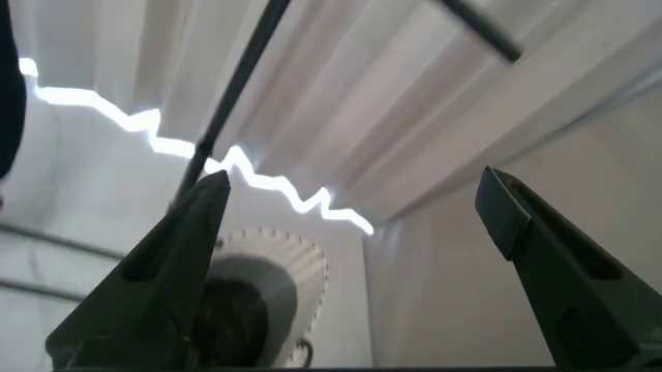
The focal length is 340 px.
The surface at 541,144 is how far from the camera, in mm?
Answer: 1073 mm
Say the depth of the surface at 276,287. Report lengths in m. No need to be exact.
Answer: 0.99 m
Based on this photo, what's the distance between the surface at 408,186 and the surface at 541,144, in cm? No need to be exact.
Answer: 45 cm
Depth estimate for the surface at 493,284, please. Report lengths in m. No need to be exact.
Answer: 1.03 m
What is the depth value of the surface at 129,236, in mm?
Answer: 1073 mm
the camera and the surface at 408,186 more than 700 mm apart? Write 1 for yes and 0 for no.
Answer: 1
